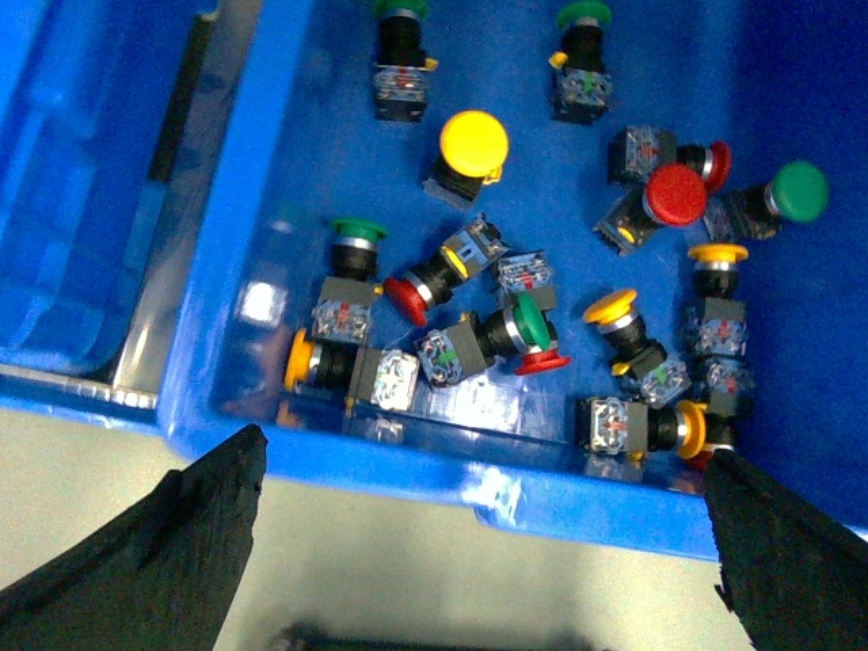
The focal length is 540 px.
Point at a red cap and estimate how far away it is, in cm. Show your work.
Position in the image: (677, 197)
Edges: (644, 195), (707, 195)
Span in the image = 707 - 644 = 63 px
Real span ≈ 3.9 cm
Depth = focal length · real span / span in the image = 540 · 3.9 / 63 = 33.4 cm
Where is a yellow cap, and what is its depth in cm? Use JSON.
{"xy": [475, 143], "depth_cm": 31.0}
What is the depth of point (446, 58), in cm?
37.2
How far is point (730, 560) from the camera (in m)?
0.091
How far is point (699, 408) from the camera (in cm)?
32.8
